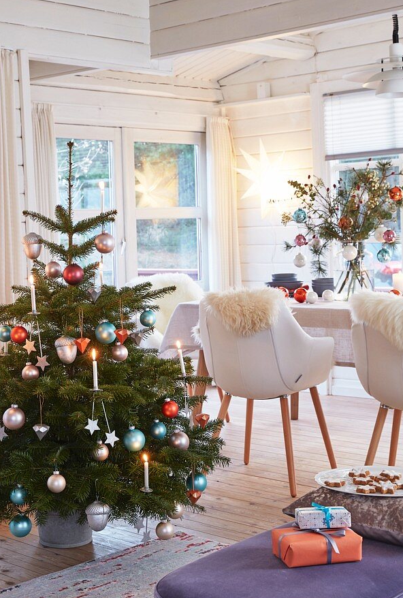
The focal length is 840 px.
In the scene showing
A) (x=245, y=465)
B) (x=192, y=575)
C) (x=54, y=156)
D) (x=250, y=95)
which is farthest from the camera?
(x=250, y=95)

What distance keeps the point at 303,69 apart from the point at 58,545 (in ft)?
14.6

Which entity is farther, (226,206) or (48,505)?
(226,206)

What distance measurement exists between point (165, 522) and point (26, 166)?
2.02 metres

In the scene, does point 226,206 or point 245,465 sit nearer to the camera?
point 245,465

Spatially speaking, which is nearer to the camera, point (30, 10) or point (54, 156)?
point (30, 10)

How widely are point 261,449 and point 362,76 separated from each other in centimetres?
212

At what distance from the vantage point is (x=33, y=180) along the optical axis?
4.21 meters

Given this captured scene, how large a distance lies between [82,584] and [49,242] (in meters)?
1.26

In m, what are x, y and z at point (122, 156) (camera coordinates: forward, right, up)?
(6.58, -0.61, 1.11)

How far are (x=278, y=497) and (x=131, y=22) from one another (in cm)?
270

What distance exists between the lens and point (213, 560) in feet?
6.73

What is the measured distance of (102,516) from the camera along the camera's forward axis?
2917 mm

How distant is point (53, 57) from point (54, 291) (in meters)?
1.70

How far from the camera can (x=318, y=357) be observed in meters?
4.15

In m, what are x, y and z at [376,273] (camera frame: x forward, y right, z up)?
(6.37, 1.31, 0.19)

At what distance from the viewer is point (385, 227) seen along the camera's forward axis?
6.02 m

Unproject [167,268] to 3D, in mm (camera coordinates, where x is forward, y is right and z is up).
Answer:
(6948, -277, 249)

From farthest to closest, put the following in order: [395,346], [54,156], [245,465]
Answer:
1. [54,156]
2. [245,465]
3. [395,346]

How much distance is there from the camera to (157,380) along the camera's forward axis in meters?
3.18

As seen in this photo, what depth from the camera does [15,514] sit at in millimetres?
3078

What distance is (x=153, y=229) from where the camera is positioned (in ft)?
22.5

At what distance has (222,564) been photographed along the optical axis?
6.62 feet
